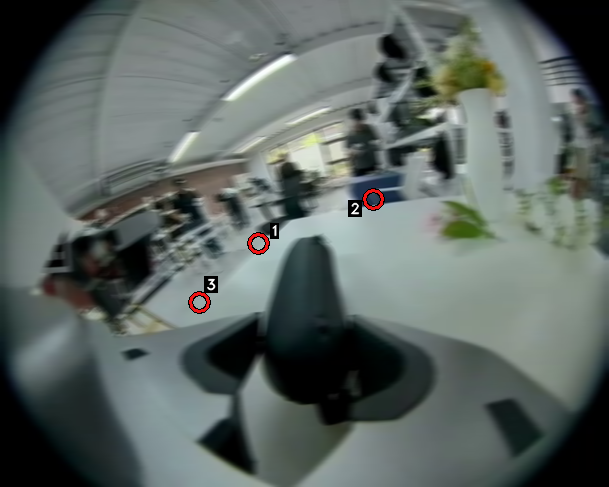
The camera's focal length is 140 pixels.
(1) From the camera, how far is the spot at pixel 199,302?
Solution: 5.5 ft.
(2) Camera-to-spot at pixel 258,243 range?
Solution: 9.3 ft.
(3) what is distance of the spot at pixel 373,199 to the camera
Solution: 5.0 ft.
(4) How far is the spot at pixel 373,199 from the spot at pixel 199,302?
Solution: 8.7 ft.
